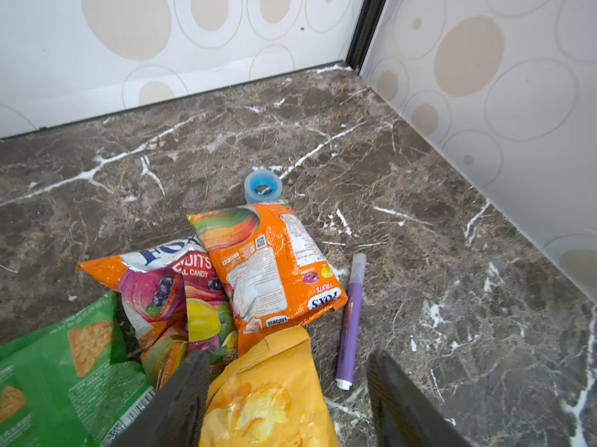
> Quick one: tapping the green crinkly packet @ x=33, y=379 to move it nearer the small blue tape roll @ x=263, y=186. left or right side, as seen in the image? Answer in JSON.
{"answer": "left"}
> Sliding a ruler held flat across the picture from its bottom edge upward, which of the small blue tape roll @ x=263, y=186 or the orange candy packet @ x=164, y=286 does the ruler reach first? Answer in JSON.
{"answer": "the orange candy packet"}
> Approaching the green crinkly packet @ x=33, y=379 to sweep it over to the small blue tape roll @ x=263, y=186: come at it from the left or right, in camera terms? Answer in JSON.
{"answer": "left"}
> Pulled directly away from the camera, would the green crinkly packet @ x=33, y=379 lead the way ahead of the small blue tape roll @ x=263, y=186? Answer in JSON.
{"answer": "no"}
